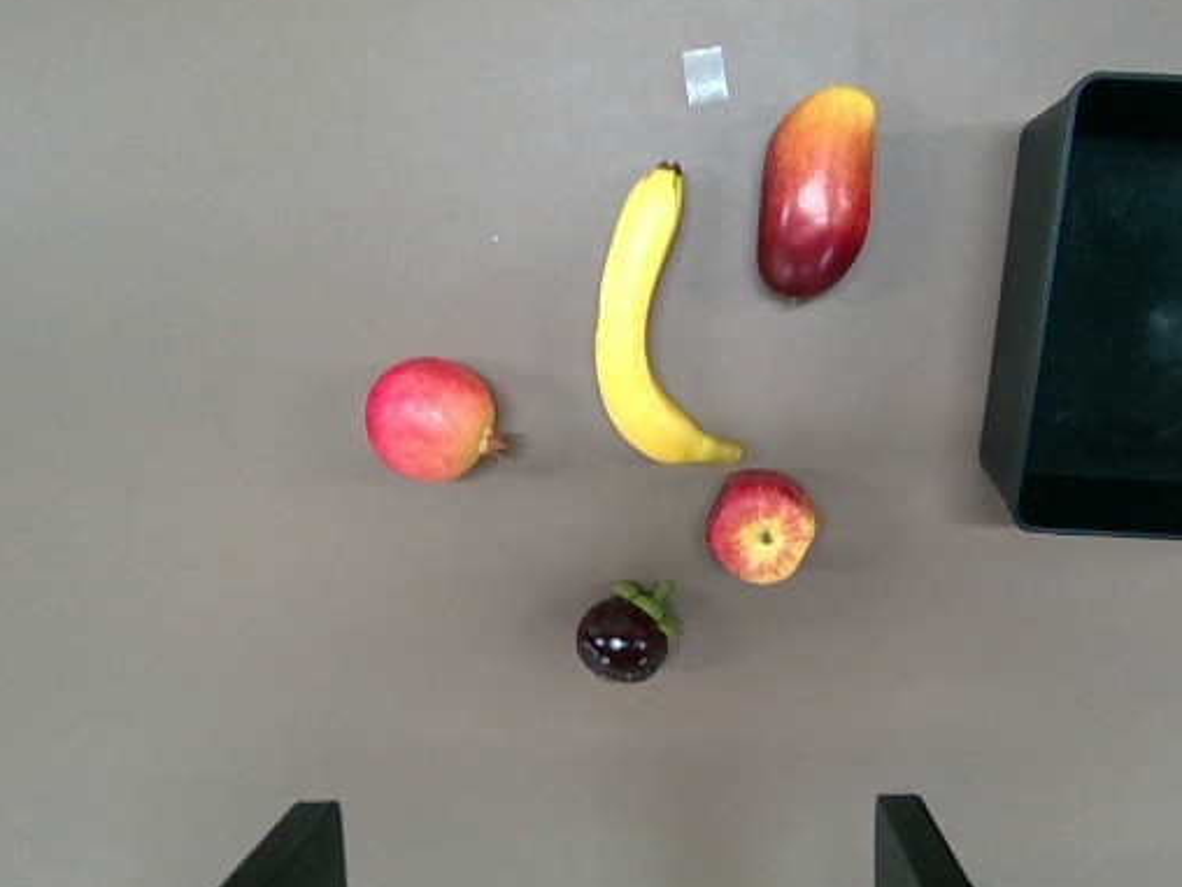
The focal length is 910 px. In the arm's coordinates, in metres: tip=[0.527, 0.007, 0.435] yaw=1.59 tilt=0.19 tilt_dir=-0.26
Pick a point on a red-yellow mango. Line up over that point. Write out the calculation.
Red-yellow mango: pixel (817, 192)
Where the gripper would land: (690, 392)
Error right in the image ≈ 0.074 m
Error up in the image ≈ 0.123 m
Image right, in the arm's axes = (cos(yaw), sin(yaw)) = (cos(1.59), sin(1.59)) = (-0.019, 1.000)
Image up, in the arm's axes = (-sin(yaw), cos(yaw)) = (-1.000, -0.019)
Move = error right * image right + error up * image up = 0.074 * (-0.019, 1.000) + 0.123 * (-1.000, -0.019) = (-0.124, 0.072) m
Target = tip + move = (0.527, 0.007) + (-0.124, 0.072) = (0.403, 0.079) m
Length of the move = sqrt((-0.124)^2 + 0.072^2) = 0.143 m
Lined up before the move (within 0.02 m)? 0.143 >= 0.02, so no
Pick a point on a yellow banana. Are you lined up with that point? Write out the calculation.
Yellow banana: pixel (638, 329)
Where the gripper would land: (690, 392)
Error right in the image ≈ -0.030 m
Error up in the image ≈ 0.046 m
Image right, in the arm's axes = (cos(yaw), sin(yaw)) = (cos(1.59), sin(1.59)) = (-0.019, 1.000)
Image up, in the arm's axes = (-sin(yaw), cos(yaw)) = (-1.000, -0.019)
Move = error right * image right + error up * image up = -0.030 * (-0.019, 1.000) + 0.046 * (-1.000, -0.019) = (-0.045, -0.031) m
Target = tip + move = (0.527, 0.007) + (-0.045, -0.031) = (0.482, -0.024) m
Length of the move = sqrt((-0.045)^2 + (-0.031)^2) = 0.055 m
Lined up (within 0.02 m)? 0.055 >= 0.02, so no
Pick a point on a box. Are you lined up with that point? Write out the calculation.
Box: pixel (1015, 329)
Where the gripper would land: (690, 392)
Error right in the image ≈ 0.190 m
Error up in the image ≈ 0.044 m
Image right, in the arm's axes = (cos(yaw), sin(yaw)) = (cos(1.59), sin(1.59)) = (-0.019, 1.000)
Image up, in the arm's axes = (-sin(yaw), cos(yaw)) = (-1.000, -0.019)
Move = error right * image right + error up * image up = 0.190 * (-0.019, 1.000) + 0.044 * (-1.000, -0.019) = (-0.048, 0.189) m
Target = tip + move = (0.527, 0.007) + (-0.048, 0.189) = (0.479, 0.196) m
Length of the move = sqrt((-0.048)^2 + 0.189^2) = 0.195 m
Lined up (within 0.02 m)? 0.195 >= 0.02, so no
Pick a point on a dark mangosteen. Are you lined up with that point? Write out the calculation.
Dark mangosteen: pixel (622, 634)
Where the gripper would land: (690, 392)
Error right in the image ≈ -0.044 m
Error up in the image ≈ -0.145 m
Image right, in the arm's axes = (cos(yaw), sin(yaw)) = (cos(1.59), sin(1.59)) = (-0.019, 1.000)
Image up, in the arm's axes = (-sin(yaw), cos(yaw)) = (-1.000, -0.019)
Move = error right * image right + error up * image up = -0.044 * (-0.019, 1.000) + (-0.145) * (-1.000, -0.019) = (0.146, -0.041) m
Target = tip + move = (0.527, 0.007) + (0.146, -0.041) = (0.673, -0.034) m
Length of the move = sqrt(0.146^2 + (-0.041)^2) = 0.152 m
Lined up (within 0.02 m)? 0.152 >= 0.02, so no
